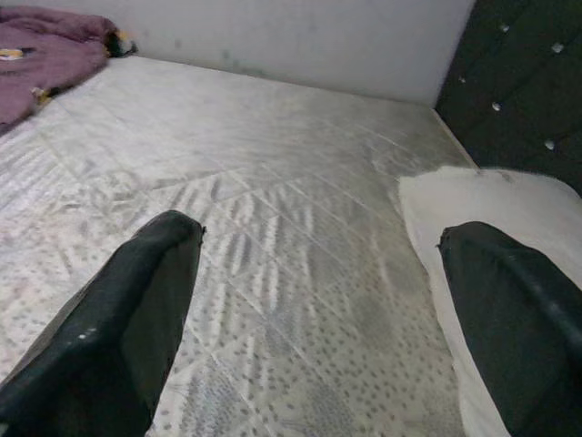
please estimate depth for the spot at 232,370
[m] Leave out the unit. 0.473
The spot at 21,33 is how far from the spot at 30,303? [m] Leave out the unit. 1.180
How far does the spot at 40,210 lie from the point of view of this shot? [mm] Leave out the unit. 651
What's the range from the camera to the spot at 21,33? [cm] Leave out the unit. 124.4
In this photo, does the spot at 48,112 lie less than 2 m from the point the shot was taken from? Yes
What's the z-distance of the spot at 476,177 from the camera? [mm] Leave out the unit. 732
